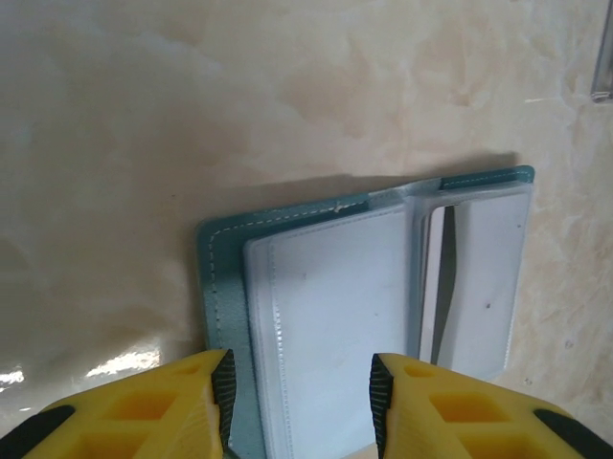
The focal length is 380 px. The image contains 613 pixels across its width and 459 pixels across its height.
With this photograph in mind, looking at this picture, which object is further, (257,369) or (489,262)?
(489,262)

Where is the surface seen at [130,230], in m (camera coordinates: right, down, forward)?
(-0.043, 0.000, 0.095)

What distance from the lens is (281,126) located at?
0.11 meters

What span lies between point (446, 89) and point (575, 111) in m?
0.11

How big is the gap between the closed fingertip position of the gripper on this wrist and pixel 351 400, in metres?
0.06

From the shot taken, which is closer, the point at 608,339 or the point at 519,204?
the point at 519,204

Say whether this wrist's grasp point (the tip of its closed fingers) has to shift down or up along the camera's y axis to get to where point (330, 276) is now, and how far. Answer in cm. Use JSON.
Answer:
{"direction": "up", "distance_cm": 2.0}

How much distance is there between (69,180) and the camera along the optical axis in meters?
0.09

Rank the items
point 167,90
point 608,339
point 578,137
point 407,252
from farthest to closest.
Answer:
point 608,339 → point 578,137 → point 407,252 → point 167,90

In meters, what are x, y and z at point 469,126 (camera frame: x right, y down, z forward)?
(0.070, -0.044, 0.155)

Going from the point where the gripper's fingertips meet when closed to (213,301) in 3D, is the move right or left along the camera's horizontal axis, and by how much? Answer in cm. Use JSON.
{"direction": "left", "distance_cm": 2.5}

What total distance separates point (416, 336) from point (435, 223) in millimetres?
46

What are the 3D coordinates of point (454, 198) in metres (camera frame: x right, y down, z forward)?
(0.058, -0.013, 0.140)

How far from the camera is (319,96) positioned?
0.11 metres

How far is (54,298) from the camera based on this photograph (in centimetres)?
8.9

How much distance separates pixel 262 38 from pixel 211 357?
83mm

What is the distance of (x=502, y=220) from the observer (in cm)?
15.4

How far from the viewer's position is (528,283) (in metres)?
0.21

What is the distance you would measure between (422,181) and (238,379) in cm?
9.8

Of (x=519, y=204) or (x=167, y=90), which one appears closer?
(x=167, y=90)

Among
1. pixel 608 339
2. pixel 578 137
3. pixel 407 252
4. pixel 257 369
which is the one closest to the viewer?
pixel 257 369

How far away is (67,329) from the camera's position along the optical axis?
0.302 feet

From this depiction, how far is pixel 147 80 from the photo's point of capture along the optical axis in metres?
0.09

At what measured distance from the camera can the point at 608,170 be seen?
0.24m

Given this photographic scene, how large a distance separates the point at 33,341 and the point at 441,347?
141mm

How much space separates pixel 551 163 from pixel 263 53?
17.2cm

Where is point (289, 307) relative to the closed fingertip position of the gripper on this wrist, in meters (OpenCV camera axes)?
(-0.004, -0.011, 0.022)
